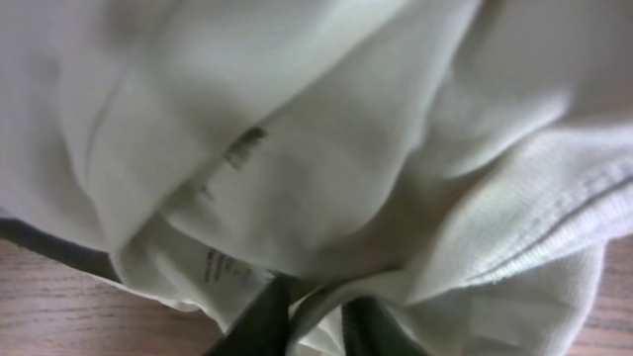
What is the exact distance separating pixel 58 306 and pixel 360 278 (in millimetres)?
152

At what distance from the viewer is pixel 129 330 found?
0.505 feet

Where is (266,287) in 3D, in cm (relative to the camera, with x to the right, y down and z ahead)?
(-1.2, 2.9, 8.3)

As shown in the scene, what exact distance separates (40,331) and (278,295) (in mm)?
152

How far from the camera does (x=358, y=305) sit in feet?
0.24

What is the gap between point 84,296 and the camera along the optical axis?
149mm

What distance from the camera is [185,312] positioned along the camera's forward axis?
0.491 feet

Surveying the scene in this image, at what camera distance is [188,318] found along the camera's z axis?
0.15m

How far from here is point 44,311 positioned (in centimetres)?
15.2

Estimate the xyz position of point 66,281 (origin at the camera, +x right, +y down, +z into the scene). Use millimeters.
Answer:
(-114, 48, 147)

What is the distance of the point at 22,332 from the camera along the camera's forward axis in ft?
0.51

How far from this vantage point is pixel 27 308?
0.15 metres

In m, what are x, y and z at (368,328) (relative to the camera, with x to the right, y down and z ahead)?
(0.011, 0.030, 0.064)

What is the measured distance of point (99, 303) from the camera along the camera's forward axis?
0.492ft
